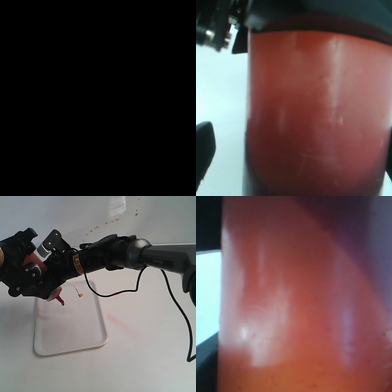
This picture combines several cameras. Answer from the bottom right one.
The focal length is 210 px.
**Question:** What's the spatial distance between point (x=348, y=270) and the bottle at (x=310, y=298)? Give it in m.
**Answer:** 0.014 m

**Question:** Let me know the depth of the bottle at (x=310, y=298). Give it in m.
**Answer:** 0.061 m

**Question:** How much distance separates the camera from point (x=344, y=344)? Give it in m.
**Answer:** 0.063 m

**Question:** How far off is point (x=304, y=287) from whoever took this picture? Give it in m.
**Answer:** 0.061 m

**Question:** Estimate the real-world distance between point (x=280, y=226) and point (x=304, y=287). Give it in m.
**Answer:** 0.019 m

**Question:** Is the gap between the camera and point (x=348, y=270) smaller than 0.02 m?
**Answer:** no

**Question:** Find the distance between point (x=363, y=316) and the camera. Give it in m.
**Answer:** 0.064 m

